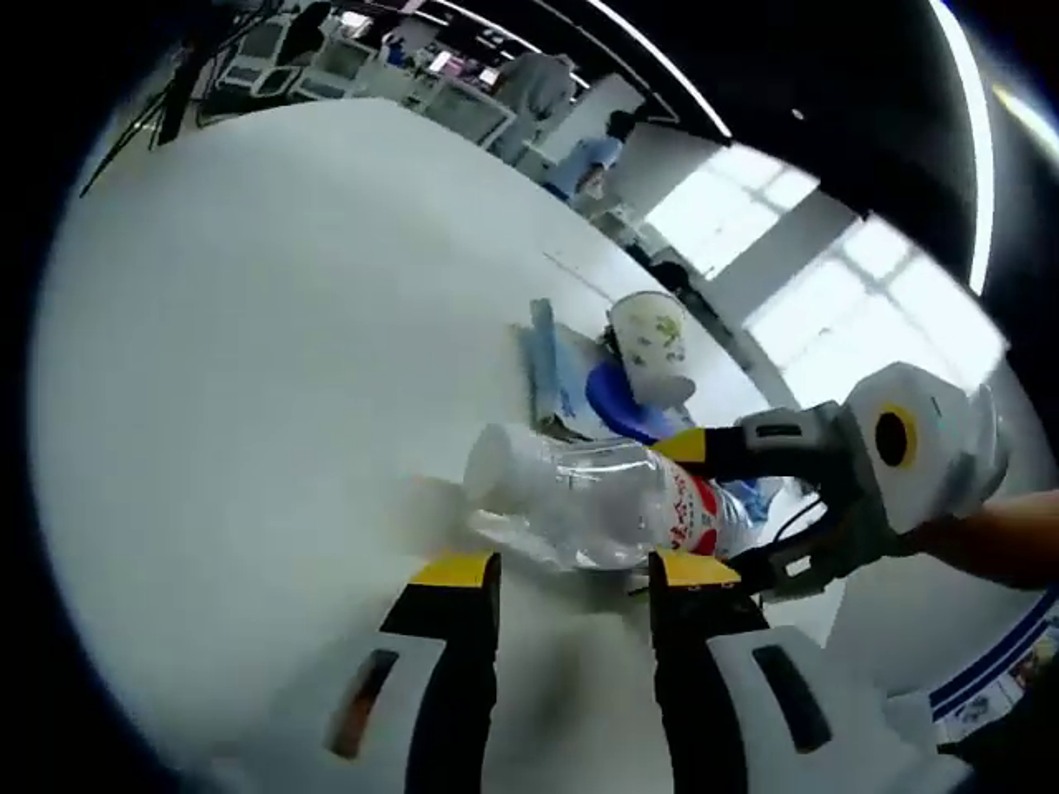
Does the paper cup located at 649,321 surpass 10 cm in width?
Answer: nope
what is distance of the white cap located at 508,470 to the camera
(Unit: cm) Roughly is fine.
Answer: Maybe 11 cm.
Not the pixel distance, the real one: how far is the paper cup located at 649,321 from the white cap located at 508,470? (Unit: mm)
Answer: approx 205 mm
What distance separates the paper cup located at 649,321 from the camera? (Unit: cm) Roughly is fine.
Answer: Roughly 27 cm from the viewpoint.
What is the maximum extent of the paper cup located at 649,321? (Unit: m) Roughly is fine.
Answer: About 0.10 m, I think.
